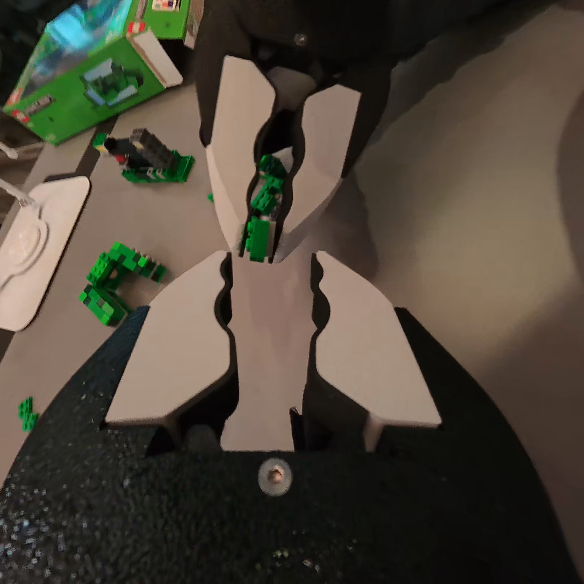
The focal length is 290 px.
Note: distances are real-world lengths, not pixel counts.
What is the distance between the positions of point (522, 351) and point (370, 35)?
0.18 metres

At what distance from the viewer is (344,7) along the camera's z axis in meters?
0.13

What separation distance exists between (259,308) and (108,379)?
0.17 m

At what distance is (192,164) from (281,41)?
0.745ft

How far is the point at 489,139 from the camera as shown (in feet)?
0.69

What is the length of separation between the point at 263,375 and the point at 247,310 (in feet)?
0.18

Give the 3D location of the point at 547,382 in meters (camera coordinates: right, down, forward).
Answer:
(0.132, 0.046, 0.164)

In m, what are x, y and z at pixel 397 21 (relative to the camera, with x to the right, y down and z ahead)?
(0.068, -0.177, 0.185)

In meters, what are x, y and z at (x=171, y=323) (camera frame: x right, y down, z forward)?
(-0.036, 0.009, 0.085)

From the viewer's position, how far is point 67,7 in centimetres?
222.9

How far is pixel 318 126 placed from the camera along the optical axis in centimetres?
13.7

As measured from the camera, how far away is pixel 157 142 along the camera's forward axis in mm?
291

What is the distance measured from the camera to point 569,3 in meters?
0.22

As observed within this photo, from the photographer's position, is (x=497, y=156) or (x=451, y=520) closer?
(x=451, y=520)

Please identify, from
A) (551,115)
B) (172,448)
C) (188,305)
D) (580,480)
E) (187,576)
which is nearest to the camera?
(187,576)

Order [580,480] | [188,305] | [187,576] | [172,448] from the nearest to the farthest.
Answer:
[187,576], [172,448], [188,305], [580,480]

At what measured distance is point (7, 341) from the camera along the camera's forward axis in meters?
0.34

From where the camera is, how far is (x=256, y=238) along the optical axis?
0.13 m

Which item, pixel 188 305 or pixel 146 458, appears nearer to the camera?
pixel 146 458

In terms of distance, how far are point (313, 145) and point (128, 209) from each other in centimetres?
29.5

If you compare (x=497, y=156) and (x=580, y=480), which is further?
(x=497, y=156)

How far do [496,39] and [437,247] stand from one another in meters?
0.19

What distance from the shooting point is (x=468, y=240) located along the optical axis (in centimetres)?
19.7
